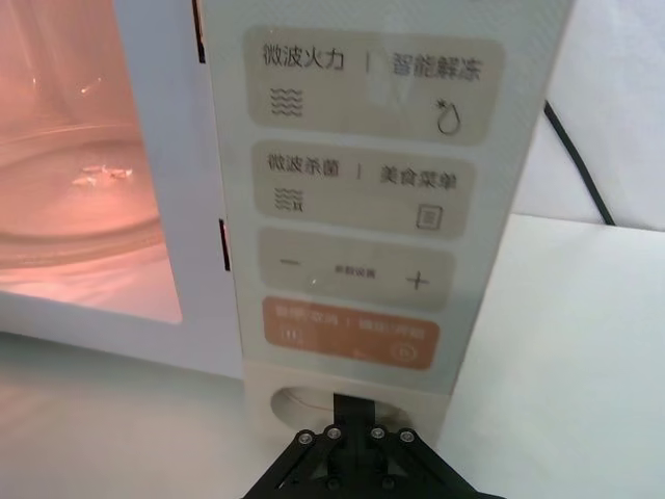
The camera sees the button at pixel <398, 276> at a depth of 12.2 cm.
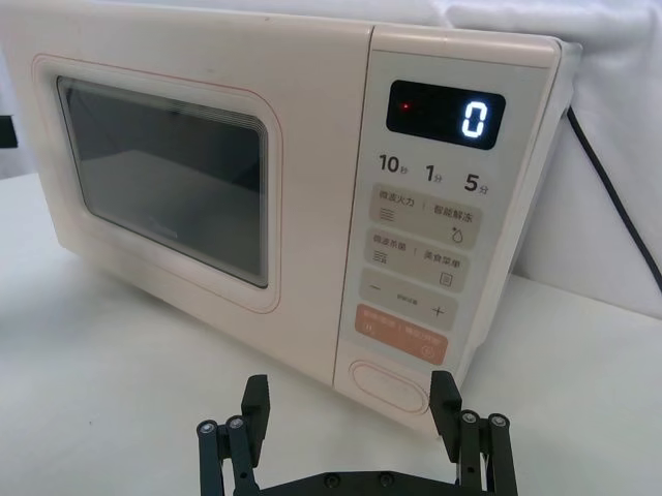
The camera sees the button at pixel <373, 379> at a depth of 27.6 cm.
